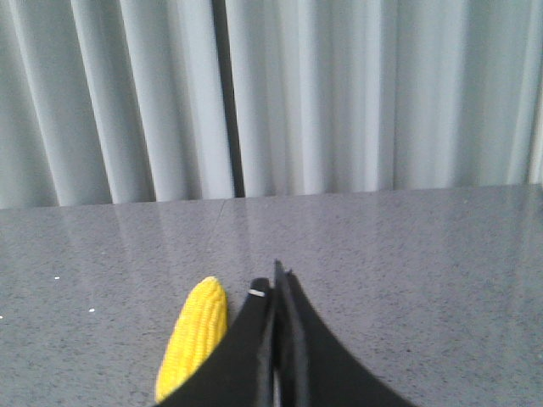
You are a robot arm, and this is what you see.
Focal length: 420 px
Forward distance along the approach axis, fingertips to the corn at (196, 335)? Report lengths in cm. about 20.3 cm
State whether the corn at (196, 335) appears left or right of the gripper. left
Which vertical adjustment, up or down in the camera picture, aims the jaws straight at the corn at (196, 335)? down
